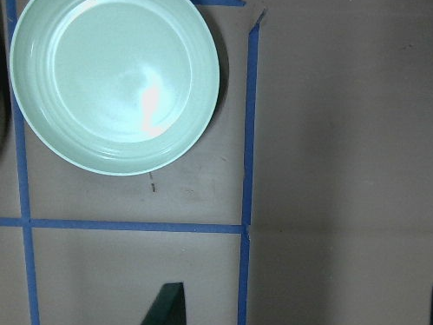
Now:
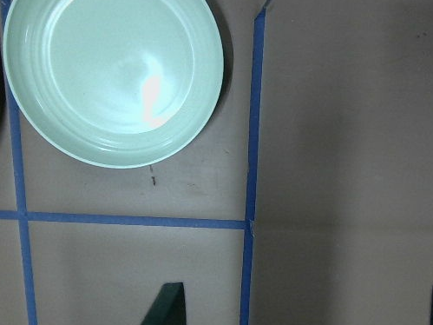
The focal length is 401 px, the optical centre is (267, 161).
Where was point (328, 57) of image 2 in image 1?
[319, 68]
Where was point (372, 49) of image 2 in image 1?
[361, 61]
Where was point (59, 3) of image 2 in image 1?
[63, 20]
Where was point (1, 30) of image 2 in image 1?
[7, 45]
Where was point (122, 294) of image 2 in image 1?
[123, 298]
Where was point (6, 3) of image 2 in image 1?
[13, 19]
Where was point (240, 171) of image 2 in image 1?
[237, 177]
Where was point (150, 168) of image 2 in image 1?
[150, 175]
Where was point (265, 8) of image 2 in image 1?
[258, 22]
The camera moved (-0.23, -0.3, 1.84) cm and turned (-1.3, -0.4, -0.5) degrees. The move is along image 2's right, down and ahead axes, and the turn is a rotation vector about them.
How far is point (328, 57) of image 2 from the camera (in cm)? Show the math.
Same point in image 1: (319, 68)
Lens distortion: small
Without the rotation = (319, 68) rotated by (1.3, 0.4, 0.5) degrees = (323, 59)
Parallax in x = 323 - 328 = -5 px, too small to triangulate
Estimated depth ≈ 39.5 cm
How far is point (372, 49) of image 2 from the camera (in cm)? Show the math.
Same point in image 1: (361, 61)
Lens distortion: small
Without the rotation = (361, 61) rotated by (1.3, 0.4, 0.5) degrees = (365, 52)
Parallax in x = 365 - 372 = -7 px, too small to triangulate
Estimated depth ≈ 39.5 cm
